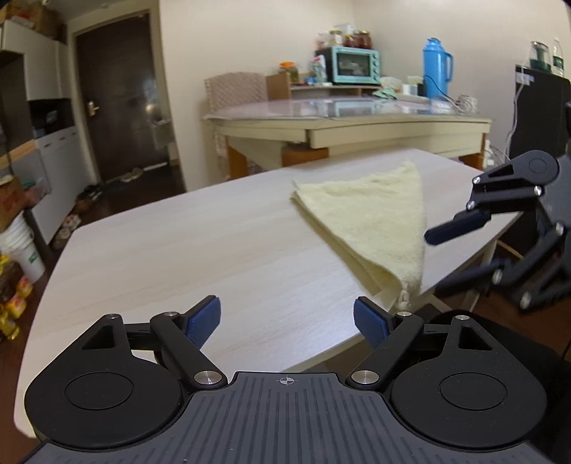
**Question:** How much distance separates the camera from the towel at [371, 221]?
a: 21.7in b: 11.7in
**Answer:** b

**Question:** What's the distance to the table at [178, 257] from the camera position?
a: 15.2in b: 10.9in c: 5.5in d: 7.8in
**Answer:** b

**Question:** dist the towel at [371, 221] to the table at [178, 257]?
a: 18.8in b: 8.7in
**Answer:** b

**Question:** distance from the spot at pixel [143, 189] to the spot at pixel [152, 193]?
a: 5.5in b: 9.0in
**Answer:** b

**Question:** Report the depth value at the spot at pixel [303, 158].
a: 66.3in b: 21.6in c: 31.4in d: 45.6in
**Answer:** b

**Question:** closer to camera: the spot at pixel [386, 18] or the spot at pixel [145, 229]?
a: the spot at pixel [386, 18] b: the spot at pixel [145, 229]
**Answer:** b

